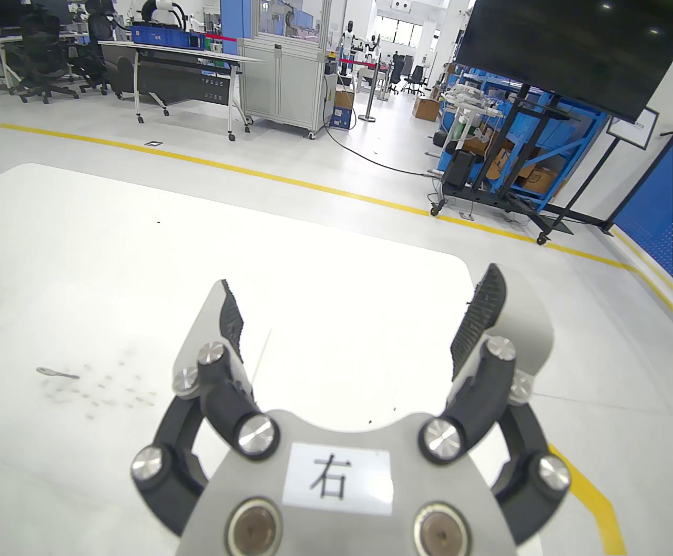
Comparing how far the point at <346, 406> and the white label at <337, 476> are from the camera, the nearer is the white label at <337, 476>.
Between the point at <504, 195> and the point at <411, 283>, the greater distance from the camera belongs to the point at <504, 195>.
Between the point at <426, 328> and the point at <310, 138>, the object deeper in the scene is the point at <310, 138>.
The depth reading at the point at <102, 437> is 21 centimetres.
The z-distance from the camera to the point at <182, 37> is 225 centimetres.
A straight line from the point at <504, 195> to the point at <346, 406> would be 256 centimetres long.
